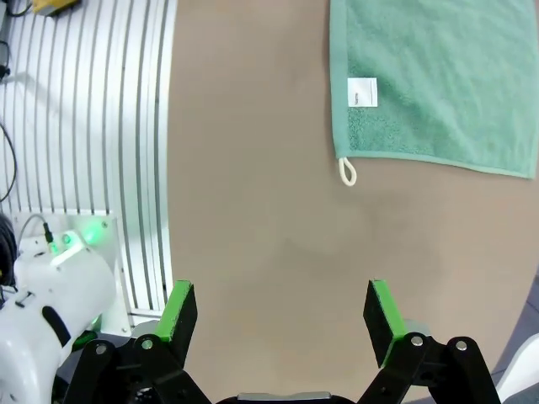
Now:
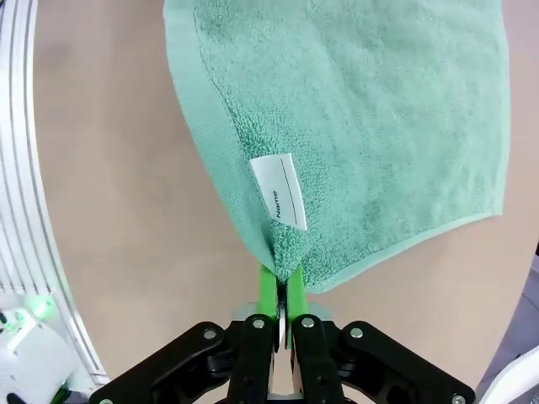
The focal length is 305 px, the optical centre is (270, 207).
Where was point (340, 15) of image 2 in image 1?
out of view
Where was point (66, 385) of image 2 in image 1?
[98, 324]
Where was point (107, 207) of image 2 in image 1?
[229, 99]
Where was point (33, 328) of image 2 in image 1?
[80, 251]
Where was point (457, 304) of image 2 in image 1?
[493, 245]
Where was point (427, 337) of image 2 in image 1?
[468, 275]
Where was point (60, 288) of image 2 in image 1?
[120, 211]
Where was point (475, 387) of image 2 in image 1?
[499, 356]
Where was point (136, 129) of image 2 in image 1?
[267, 42]
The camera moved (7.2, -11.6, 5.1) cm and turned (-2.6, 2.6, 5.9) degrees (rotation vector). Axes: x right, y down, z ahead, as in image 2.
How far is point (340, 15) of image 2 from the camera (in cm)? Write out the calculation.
In image 1: out of view, so can't triangulate
Estimated depth ≈ 19.5 cm
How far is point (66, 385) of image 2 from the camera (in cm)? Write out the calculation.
In image 1: (98, 324)
Lens distortion: too large to triangulate
Estimated depth ≈ 43.2 cm
